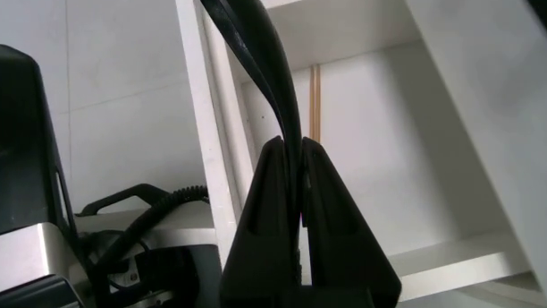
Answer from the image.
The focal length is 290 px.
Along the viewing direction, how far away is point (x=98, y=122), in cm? 86.1 centimetres.
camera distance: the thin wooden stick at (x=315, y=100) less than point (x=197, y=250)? Yep.
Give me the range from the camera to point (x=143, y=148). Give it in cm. 82.0 centimetres.
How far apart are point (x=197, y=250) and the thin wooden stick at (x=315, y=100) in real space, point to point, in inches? 13.3 inches.
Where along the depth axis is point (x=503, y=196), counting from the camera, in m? 0.204 metres.
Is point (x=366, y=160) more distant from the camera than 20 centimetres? Yep.
